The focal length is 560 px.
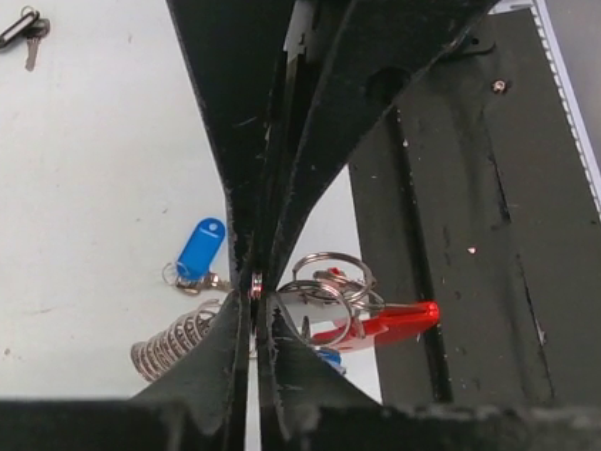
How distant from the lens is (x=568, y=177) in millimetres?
396

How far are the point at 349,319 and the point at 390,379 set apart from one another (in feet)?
0.66

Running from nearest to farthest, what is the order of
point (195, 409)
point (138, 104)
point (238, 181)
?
point (195, 409), point (238, 181), point (138, 104)

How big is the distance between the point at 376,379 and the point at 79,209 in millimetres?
243

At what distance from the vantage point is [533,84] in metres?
0.42

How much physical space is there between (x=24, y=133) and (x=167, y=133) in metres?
0.12

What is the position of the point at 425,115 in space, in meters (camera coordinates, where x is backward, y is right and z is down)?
(-0.419, 0.091, -0.081)

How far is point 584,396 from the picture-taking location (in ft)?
1.12

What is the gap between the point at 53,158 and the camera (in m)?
0.42

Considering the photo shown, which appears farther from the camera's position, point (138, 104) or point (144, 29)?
point (144, 29)

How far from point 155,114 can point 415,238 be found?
0.714ft

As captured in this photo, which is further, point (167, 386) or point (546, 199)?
point (546, 199)

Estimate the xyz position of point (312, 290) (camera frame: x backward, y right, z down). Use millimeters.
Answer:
(-165, 3, 19)

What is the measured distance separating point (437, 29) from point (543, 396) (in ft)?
1.04

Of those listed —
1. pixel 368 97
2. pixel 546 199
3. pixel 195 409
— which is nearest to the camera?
pixel 195 409

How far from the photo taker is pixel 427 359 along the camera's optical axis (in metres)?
0.36

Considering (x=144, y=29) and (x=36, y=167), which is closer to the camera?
(x=36, y=167)

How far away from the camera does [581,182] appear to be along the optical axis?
0.39 meters

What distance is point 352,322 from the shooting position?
6.75 inches

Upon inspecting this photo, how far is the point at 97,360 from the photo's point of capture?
1.178 ft

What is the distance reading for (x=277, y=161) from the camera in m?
0.12

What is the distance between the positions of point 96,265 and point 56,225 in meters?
0.05

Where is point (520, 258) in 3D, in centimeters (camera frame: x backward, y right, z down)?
(-37.6, 14.4, 2.2)
